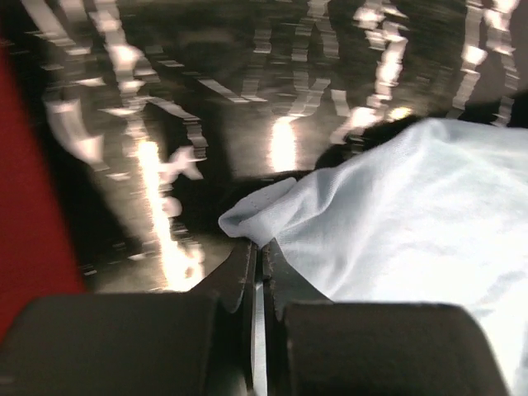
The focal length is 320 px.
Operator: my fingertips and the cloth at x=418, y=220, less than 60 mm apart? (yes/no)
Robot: no
